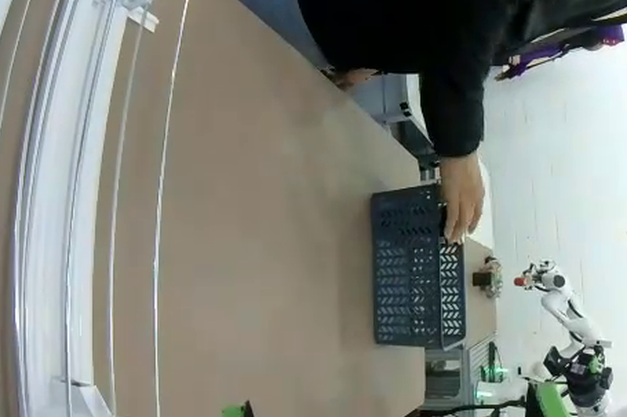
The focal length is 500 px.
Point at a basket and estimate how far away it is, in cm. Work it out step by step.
Pixel: (418, 269)
Endpoints: (416, 188), (420, 346)
Size in pixels = sqrt((420 - 416)**2 + (346 - 188)**2) = 158 px
Actual size ~ 27.3 cm
Depth = focal length * actual size / size in pixels = 500 * 27.3 / 158 = 86.4 cm
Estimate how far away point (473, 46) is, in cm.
64.5
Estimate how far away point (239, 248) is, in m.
0.529
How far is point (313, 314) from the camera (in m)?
0.678
